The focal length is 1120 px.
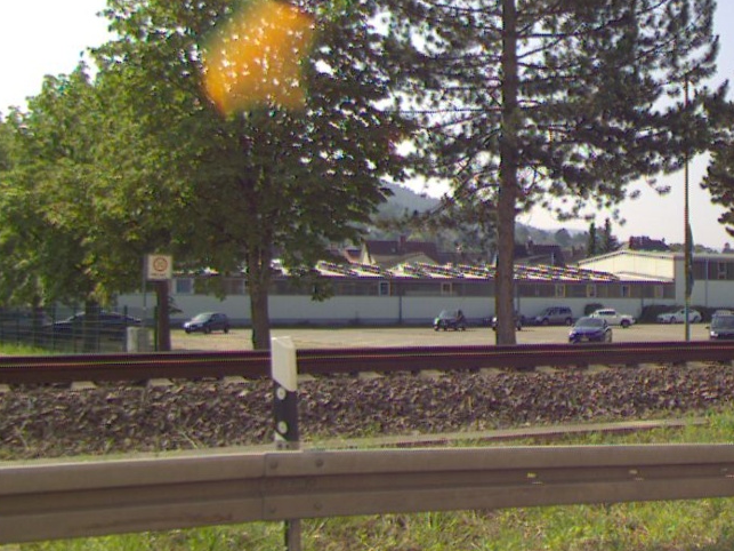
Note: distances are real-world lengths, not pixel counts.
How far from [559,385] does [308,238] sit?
20.3m

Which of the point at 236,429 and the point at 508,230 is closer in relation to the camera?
the point at 236,429

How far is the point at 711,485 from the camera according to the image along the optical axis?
633 centimetres

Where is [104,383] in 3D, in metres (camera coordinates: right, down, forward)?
(-2.20, 0.89, 10.06)

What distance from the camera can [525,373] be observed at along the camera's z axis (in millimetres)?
10761

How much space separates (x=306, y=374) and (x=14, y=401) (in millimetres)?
2732

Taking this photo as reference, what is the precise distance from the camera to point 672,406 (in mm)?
10492

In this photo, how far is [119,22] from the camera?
25.4 meters

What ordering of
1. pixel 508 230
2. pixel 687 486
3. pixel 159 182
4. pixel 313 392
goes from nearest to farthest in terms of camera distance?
1. pixel 687 486
2. pixel 313 392
3. pixel 159 182
4. pixel 508 230

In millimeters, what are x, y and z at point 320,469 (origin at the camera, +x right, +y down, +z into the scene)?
(-206, 883, 5421)

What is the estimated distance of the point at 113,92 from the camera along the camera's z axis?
28.7 meters

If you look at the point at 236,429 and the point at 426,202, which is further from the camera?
the point at 426,202

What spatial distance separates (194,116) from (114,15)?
4.55 metres

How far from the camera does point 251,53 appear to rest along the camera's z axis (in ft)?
92.7

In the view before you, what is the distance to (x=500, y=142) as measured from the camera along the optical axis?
24.7m

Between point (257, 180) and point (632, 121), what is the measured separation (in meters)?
9.50

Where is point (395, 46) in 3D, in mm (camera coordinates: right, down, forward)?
(722, -4979, 25632)

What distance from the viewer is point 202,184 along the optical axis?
90.9ft

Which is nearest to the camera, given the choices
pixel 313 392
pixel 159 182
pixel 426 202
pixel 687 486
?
pixel 687 486

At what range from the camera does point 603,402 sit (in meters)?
10.3

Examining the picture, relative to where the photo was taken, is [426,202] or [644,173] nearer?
[644,173]

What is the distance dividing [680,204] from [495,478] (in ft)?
82.6

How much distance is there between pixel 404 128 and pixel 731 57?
10637mm
